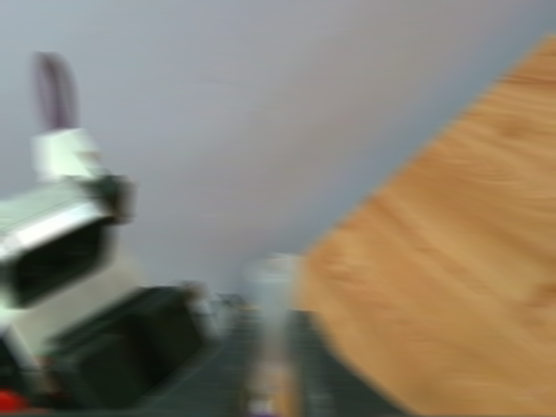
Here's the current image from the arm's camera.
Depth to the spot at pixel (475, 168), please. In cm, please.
65.1
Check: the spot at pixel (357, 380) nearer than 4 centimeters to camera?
no
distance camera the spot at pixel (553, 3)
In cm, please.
80.1
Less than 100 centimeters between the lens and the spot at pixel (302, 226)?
yes
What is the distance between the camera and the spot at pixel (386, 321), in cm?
56.8
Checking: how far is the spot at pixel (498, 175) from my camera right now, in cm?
61.5
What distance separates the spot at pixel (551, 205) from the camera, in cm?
53.4
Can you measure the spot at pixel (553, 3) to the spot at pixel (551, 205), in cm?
41.9
